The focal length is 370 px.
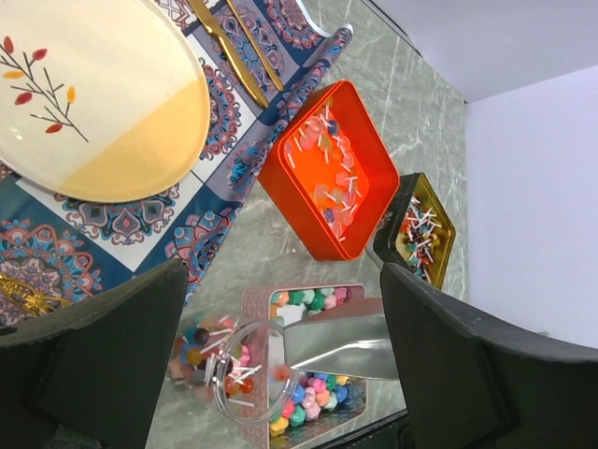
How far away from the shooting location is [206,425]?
0.373 metres

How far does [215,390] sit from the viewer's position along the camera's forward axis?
295mm

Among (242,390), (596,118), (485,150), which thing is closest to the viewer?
(242,390)

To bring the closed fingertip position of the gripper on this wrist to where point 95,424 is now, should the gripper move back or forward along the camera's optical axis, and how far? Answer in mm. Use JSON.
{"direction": "back", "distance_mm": 66}

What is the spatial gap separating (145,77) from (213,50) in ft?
0.325

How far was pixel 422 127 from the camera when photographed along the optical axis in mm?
761

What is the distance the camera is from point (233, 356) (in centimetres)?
33.4

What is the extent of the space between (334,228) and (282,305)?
0.467 feet

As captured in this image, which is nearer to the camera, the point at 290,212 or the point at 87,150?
the point at 87,150

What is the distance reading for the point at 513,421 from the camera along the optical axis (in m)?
0.062

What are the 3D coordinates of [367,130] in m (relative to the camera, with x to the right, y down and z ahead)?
(0.102, -0.140, 0.533)

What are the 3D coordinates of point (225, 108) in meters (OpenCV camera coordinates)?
(-0.082, -0.134, 0.415)

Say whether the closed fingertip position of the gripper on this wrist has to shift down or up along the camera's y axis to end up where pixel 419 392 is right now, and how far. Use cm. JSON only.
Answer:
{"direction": "down", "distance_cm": 2.9}

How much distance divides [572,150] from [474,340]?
0.940m

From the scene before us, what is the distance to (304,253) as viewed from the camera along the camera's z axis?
19.23 inches

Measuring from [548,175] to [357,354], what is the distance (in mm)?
760

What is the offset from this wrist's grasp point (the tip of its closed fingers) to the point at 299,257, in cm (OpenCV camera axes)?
(0.8, 2.3, 33.3)

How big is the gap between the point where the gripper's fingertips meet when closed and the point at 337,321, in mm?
176

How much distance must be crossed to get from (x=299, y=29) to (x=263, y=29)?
0.071m

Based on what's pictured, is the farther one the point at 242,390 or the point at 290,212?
the point at 290,212

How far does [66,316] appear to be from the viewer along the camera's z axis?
86 mm

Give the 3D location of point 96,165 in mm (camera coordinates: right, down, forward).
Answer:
(-171, -53, 309)

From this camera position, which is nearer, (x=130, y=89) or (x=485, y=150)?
(x=130, y=89)

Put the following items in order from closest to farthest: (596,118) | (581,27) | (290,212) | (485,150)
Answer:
(290,212) < (581,27) < (596,118) < (485,150)

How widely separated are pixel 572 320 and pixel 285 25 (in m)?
0.806

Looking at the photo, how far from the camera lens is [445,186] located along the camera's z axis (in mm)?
819

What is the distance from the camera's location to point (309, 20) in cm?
52.8
